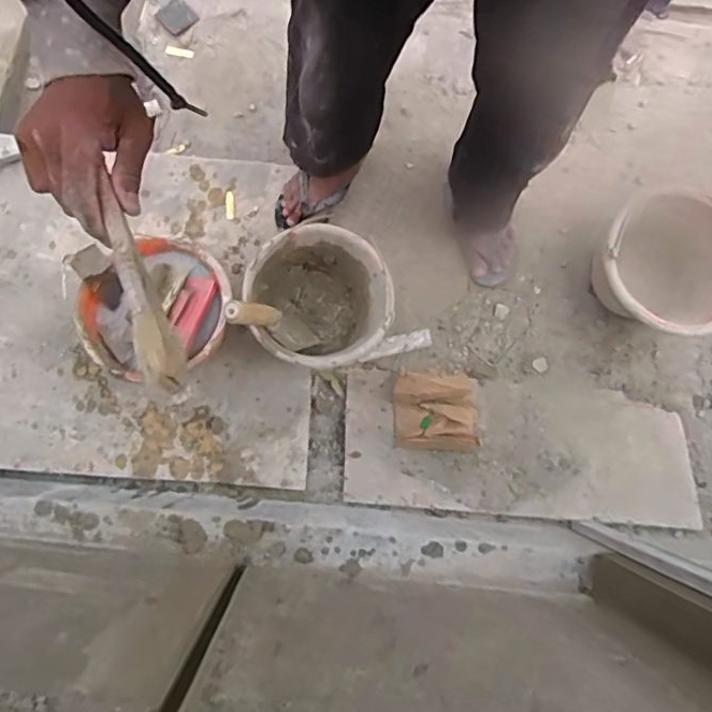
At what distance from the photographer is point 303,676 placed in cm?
52.2

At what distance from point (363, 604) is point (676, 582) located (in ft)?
1.178

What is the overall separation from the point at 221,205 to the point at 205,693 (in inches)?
33.71

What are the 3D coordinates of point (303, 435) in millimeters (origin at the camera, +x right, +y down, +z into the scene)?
(-93, 134, 1078)

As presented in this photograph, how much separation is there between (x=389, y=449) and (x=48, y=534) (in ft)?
1.754

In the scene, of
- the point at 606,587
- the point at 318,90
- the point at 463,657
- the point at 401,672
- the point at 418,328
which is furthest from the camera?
the point at 418,328

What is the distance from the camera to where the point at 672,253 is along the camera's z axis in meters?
1.063

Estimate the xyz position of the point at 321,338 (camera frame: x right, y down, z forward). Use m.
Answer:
(-0.063, -0.033, 1.109)

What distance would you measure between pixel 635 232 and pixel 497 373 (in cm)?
33.5

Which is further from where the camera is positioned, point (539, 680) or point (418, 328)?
point (418, 328)

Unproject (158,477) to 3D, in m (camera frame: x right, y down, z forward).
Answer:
(-0.328, 0.198, 1.020)

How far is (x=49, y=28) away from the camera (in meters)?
0.380

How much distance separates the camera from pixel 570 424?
1110 mm

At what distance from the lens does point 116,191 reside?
39.0cm

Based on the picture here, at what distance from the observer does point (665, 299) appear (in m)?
1.051

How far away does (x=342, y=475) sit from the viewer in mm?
1076

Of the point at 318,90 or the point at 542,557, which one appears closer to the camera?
the point at 318,90

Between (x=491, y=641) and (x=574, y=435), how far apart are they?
0.519 m

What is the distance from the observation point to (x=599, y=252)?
117.1cm

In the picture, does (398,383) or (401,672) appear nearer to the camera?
(401,672)

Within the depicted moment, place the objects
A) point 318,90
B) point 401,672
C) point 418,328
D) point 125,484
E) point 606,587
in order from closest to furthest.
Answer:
point 401,672, point 318,90, point 606,587, point 125,484, point 418,328

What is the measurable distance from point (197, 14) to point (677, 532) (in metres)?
1.279

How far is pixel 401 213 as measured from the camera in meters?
1.155
